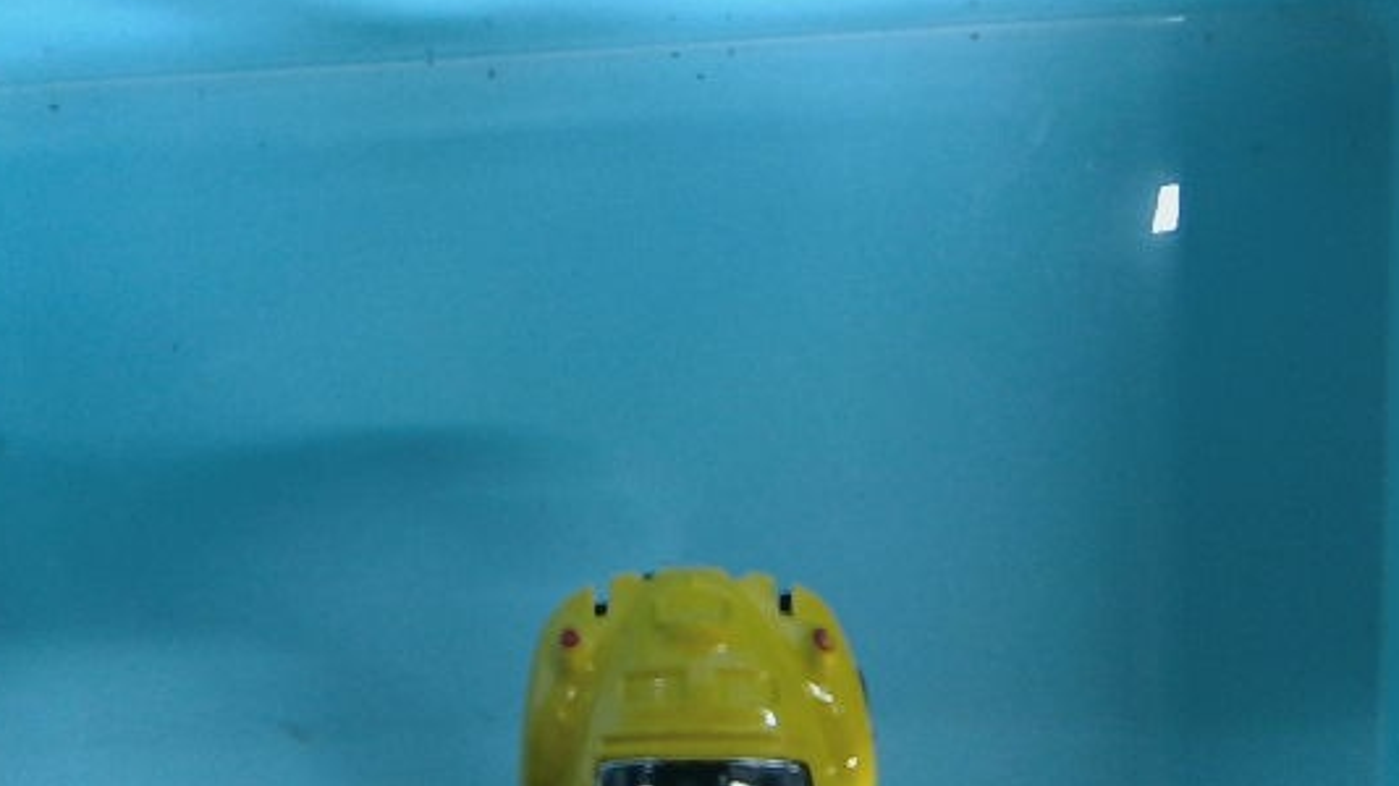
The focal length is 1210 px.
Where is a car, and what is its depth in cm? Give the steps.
Position in the image: (700, 716)
Edge pixels: (525, 724), (871, 724)
Span in the image = 871 - 525 = 346 px
Actual span: about 4.1 cm
Depth = focal length * actual span / span in the image = 1210 * 4.1 / 346 = 14.3 cm
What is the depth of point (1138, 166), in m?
0.202
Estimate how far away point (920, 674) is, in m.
0.216
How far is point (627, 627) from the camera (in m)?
0.143
